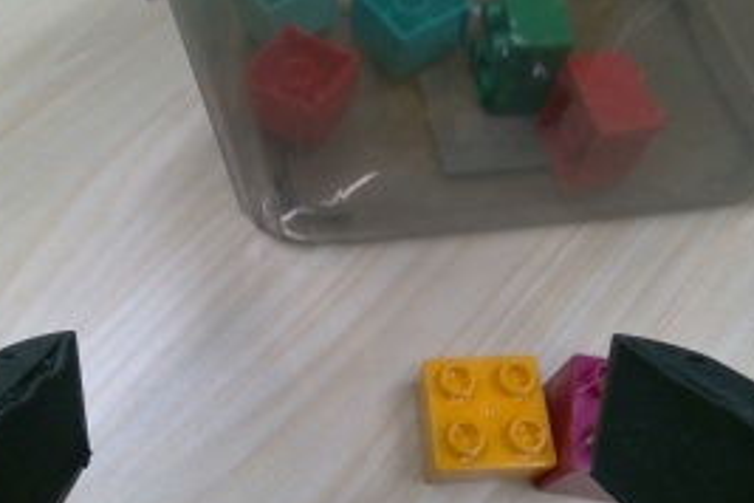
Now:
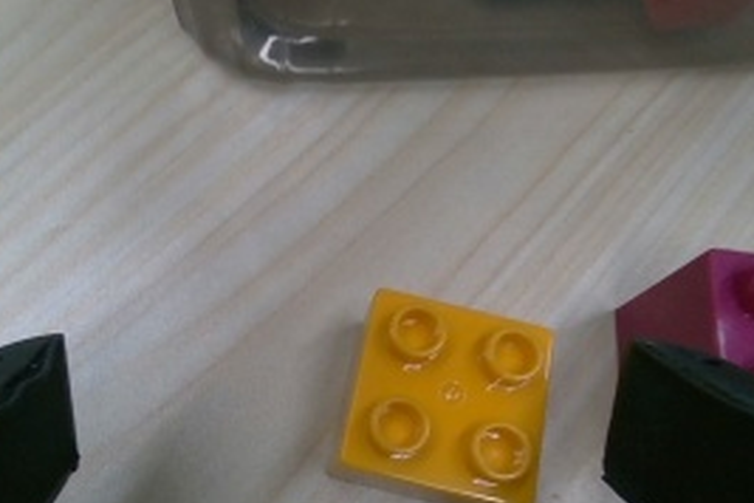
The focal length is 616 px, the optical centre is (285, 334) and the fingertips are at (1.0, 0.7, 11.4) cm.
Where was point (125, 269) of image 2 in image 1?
[213, 374]
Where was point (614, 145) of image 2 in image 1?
[539, 276]
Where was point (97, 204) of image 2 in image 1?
[192, 332]
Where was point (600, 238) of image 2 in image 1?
[530, 342]
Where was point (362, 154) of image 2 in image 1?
[366, 291]
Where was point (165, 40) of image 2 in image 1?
[231, 219]
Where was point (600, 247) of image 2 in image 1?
[530, 348]
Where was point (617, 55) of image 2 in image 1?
[538, 214]
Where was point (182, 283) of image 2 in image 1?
[249, 383]
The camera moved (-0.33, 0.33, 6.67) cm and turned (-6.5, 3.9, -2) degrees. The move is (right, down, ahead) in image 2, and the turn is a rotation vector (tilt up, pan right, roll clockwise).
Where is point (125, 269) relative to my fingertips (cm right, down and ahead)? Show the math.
Match in image 1: (213, 374)
Lens distortion: small
With the camera's turn undone = (213, 374) rotated by (6.5, -3.9, 2) degrees = (170, 301)
Shift in x = 170 − 125 = 45 px
Pixels from centre = 170 − 285 = -115 px
Depth = (focal length × move right − pixels from centre × move ahead) ÷ shift = (616 × (-0.33) − (-115) × 6.67) ÷ 45 = (-203.28 − (-767.05)) ÷ 45 = 563.77 ÷ 45 = 12.5 cm
Right of the camera = (x − centre x) × depth ÷ focal length = (125 − 285) × 12.5 ÷ 616 = -3.2 cm
Down from the camera = (y − centre y) × depth ÷ focal length = (269 − 334) × 12.5 ÷ 616 = -1.3 cm
Offset = (right, down, depth) − fingertips = (-3.2, -1.3, 12.5) − (1.0, 0.7, 11.4) = (-4.2, -2.0, 1.1) cm
Between the fingers? no
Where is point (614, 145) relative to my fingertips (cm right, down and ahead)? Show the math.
Match in image 1: (539, 276)
Lens distortion: small
With the camera's turn undone = (539, 276) rotated by (6.5, -3.9, 2) degrees = (498, 215)
Shift in x = 498 − 614 = -116 px
Pixels from centre = 498 − 285 = 213 px
Depth = (focal length × move right − pixels from centre × move ahead) ÷ shift = (616 × (-0.33) − 213 × 6.67) ÷ (-116) = (-203.28 − 1420.71) ÷ (-116) = -1623.99 ÷ (-116) = 14.0 cm
Right of the camera = (x − centre x) × depth ÷ focal length = (614 − 285) × 14.0 ÷ 616 = 7.5 cm
Down from the camera = (y − centre y) × depth ÷ focal length = (145 − 334) × 14.0 ÷ 616 = -4.3 cm
Offset = (right, down, depth) − fingertips = (7.5, -4.3, 14.0) − (1.0, 0.7, 11.4) = (6.5, -5.0, 2.6) cm
Between the fingers? no
